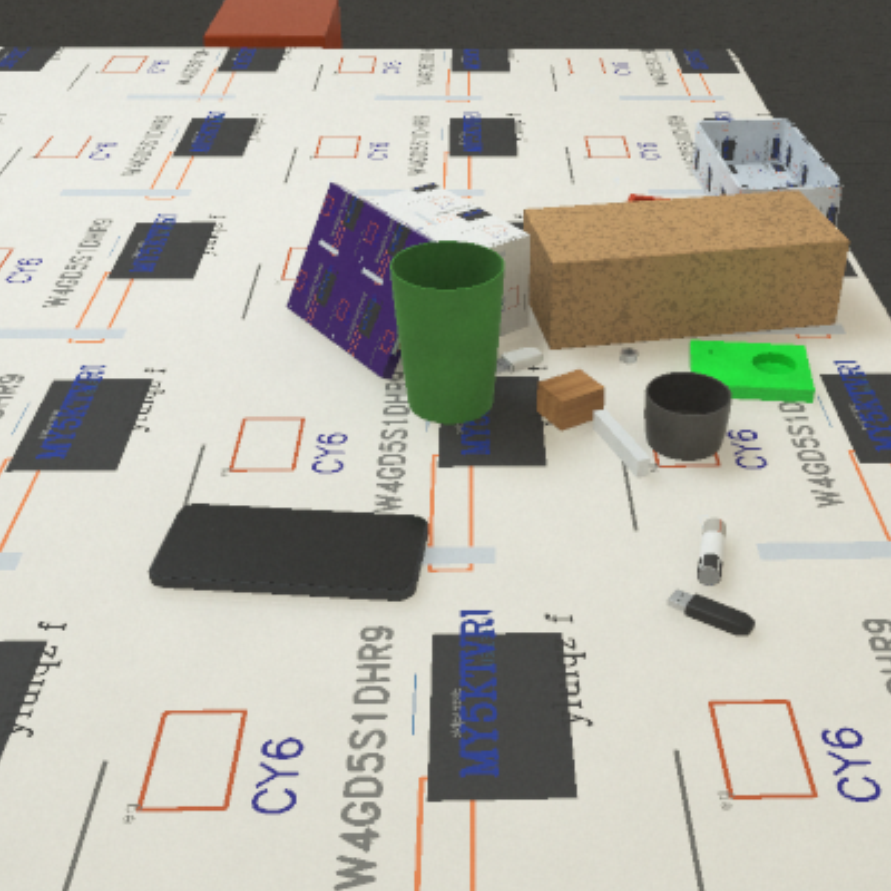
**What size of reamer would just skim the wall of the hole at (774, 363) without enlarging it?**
about 3.4 centimetres

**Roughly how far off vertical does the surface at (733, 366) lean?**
about 90°

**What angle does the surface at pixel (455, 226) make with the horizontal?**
about 0°

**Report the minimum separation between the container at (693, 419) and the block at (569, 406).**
about 3.3 centimetres

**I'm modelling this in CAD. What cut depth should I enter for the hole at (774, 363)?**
about 0.9 centimetres

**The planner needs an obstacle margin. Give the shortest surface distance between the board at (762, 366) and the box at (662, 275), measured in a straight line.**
about 2.2 centimetres

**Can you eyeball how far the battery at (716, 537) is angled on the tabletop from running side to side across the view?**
about 76°

